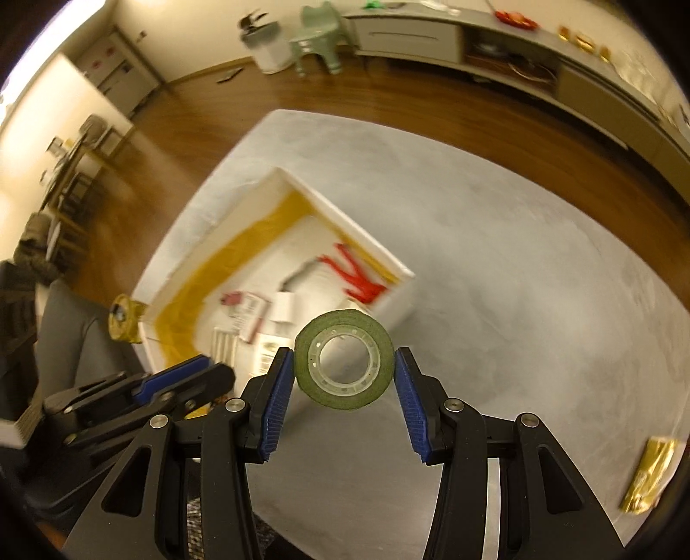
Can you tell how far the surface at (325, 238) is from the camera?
40.4 centimetres.
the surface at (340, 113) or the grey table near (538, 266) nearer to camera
The grey table near (538, 266).
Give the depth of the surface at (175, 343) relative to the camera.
34.6 centimetres.
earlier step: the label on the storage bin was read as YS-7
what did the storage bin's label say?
ys-7
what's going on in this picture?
a gripper with blue pads is holding a roll of green tape over a pale table, with a white box of odds and ends below and a room with a wooden floor behind.
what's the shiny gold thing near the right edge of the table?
it looks like a small packet with a shiny gold wrapper.
